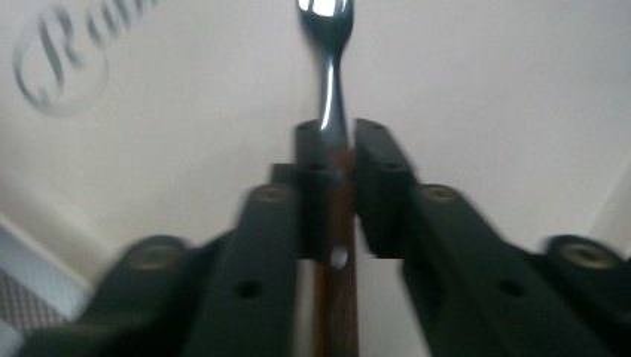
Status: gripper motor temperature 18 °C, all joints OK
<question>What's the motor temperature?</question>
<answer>The gripper motor temperature is 18 °C.</answer>
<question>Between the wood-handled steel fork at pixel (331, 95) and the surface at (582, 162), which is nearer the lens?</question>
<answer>The wood-handled steel fork at pixel (331, 95) sits closer.</answer>
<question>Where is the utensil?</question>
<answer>The utensil is between the two gripper fingers, in front of a white surface.</answer>
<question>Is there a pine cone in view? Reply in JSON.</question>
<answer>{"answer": "no"}</answer>
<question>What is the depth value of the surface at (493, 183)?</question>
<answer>About 14.0 cm from the camera.</answer>
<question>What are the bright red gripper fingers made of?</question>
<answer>The gripper fingers are black, not red.</answer>
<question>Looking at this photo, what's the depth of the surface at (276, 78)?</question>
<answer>About 12.7 cm from the camera.</answer>
